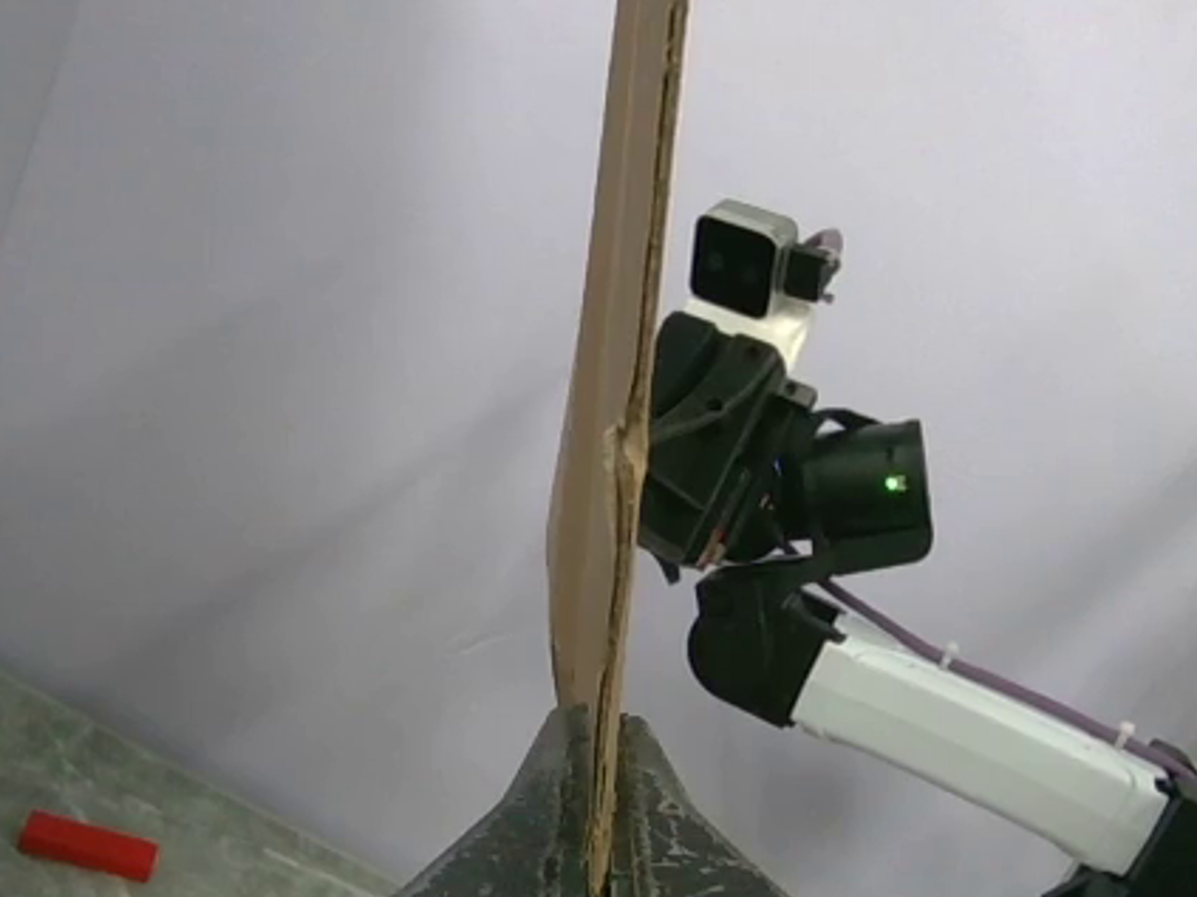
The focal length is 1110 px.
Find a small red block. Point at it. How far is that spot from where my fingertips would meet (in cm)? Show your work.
Where the fingertips would meet: at (623, 736), depth ≈ 14.9 cm
Small red block: at (66, 841), depth ≈ 74.6 cm
Forward = object depth - fingertip depth = 74.6 - 14.9 = 59.7 cm
Right of the fingertips ≈ -37.2 cm
Down from the fingertips ≈ 14.8 cm
Distance = √(forward² + right² + down²) = √(59.7² + (-37.2)² + 14.8²) = 71.9 cm
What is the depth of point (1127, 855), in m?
0.529
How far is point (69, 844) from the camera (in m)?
0.745
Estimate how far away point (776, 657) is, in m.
0.558
